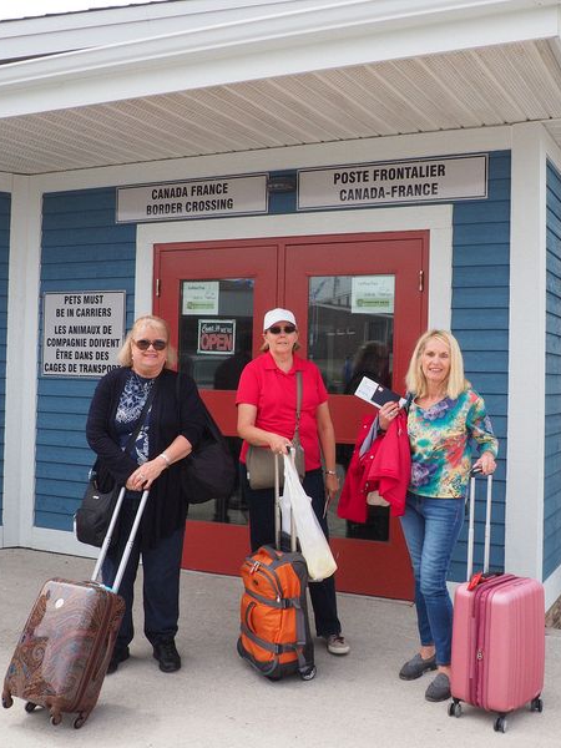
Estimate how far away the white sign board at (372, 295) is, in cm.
525.0
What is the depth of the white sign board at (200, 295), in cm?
580.5
